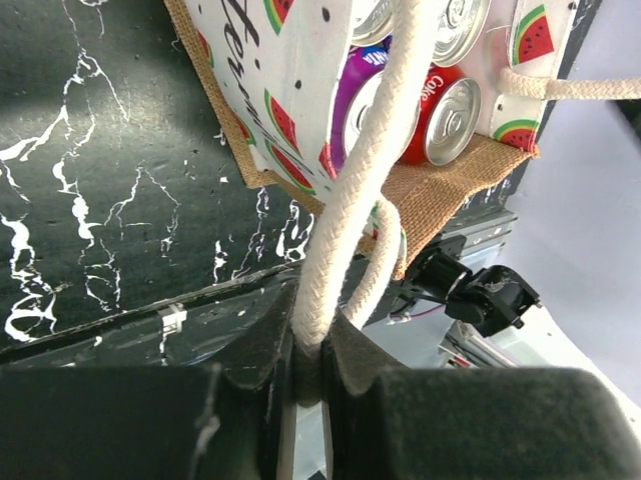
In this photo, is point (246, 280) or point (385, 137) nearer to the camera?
point (385, 137)

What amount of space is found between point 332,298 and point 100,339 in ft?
0.863

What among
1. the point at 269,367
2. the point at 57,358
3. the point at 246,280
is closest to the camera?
the point at 269,367

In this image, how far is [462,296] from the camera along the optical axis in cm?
51.8

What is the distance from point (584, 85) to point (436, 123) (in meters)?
0.077

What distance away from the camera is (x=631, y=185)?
61.3 cm

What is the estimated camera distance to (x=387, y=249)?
15.2cm

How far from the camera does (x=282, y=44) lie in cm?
14.7

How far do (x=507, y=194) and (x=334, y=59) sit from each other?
0.664m

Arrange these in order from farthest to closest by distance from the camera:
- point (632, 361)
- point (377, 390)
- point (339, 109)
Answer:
point (632, 361) > point (339, 109) > point (377, 390)

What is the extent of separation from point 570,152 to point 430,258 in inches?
13.20

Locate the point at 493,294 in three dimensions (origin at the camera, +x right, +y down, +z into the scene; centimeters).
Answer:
(22.7, 6.5, 49.2)

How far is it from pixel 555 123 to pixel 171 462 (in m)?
0.804

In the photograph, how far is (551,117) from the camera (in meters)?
0.672

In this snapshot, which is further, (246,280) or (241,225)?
(246,280)

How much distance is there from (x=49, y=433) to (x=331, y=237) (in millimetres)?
67

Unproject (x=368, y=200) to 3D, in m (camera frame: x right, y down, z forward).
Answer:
(0.012, -0.010, 0.089)

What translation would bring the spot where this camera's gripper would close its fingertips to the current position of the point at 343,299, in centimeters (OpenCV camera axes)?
(3.9, 5.2, 34.2)

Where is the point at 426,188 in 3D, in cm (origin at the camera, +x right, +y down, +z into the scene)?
(6.7, -3.2, 23.2)

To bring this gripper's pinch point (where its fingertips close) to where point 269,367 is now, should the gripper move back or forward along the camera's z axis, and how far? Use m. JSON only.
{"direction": "back", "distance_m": 0.078}

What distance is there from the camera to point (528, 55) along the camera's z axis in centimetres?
21.8

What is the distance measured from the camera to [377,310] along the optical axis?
564 millimetres

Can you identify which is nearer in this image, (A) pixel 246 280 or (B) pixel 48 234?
(B) pixel 48 234

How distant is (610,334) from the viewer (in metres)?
0.674

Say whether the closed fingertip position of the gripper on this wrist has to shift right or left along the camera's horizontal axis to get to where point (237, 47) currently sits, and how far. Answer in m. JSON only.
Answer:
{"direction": "left", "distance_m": 0.033}

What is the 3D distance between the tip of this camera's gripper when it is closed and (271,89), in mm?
88

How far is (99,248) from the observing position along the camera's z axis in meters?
0.254
